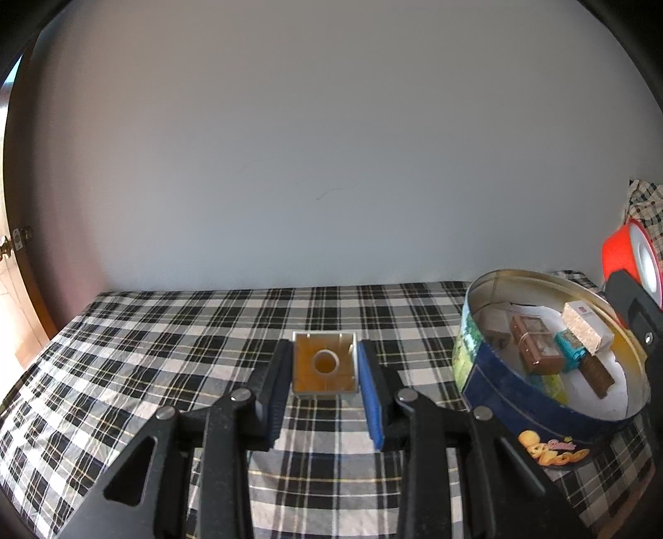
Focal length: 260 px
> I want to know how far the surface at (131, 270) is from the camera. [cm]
Approx. 40.1 cm.
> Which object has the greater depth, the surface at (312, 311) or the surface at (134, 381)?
The surface at (312, 311).
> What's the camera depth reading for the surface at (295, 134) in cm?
Approx. 30.4 cm.
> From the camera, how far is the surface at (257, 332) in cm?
Approx. 30.3 cm.
